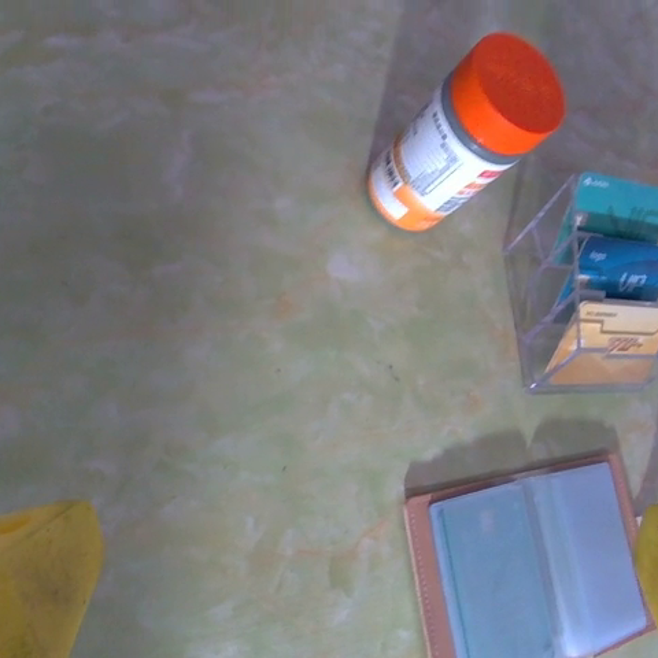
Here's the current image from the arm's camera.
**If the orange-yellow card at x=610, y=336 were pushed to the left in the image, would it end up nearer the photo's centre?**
yes

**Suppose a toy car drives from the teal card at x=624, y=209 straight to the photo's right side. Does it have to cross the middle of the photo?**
no

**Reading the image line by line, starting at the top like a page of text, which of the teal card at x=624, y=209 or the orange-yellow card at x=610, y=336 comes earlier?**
the teal card

